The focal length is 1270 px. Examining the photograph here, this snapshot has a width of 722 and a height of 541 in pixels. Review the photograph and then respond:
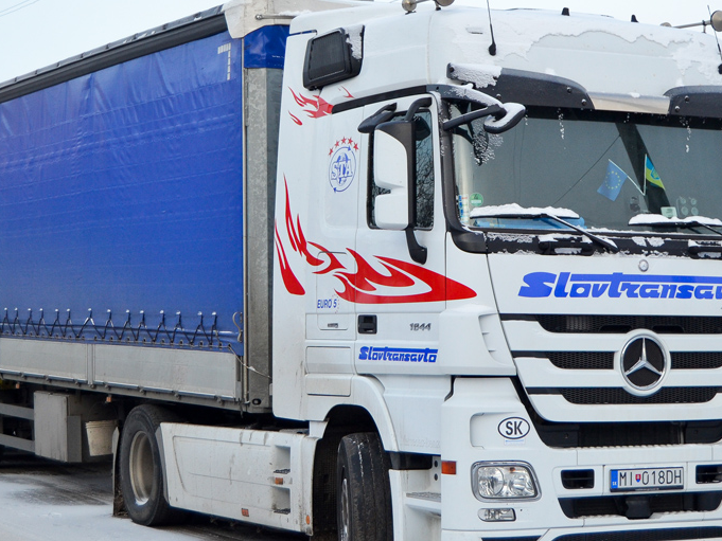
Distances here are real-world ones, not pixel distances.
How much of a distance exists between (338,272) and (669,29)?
2.68m

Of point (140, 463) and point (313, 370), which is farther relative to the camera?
point (140, 463)

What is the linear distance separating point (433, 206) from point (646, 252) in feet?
4.19

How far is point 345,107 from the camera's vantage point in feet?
27.2

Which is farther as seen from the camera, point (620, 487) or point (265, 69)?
point (265, 69)

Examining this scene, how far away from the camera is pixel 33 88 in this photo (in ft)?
43.0

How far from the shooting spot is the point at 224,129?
962 cm

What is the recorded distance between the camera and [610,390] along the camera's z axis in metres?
7.34

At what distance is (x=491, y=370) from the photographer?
280 inches

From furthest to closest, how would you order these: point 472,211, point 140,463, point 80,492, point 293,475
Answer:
point 80,492
point 140,463
point 293,475
point 472,211

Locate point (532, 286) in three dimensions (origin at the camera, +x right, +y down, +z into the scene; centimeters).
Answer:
(97, 9, 716)

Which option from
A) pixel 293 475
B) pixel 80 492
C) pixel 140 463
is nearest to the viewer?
pixel 293 475

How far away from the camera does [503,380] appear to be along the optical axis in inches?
283

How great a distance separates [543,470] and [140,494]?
16.5 ft

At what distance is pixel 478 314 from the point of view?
23.3ft

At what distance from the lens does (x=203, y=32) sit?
9908mm

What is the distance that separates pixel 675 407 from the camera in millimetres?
7514

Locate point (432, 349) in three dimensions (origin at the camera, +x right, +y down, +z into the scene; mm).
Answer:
(412, 461, 7360)

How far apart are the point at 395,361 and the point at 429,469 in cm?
68

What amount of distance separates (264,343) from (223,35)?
7.80 ft

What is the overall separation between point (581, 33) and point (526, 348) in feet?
6.88

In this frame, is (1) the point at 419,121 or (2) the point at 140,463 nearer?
(1) the point at 419,121

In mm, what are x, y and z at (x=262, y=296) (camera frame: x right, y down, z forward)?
(-723, 194, 9291)
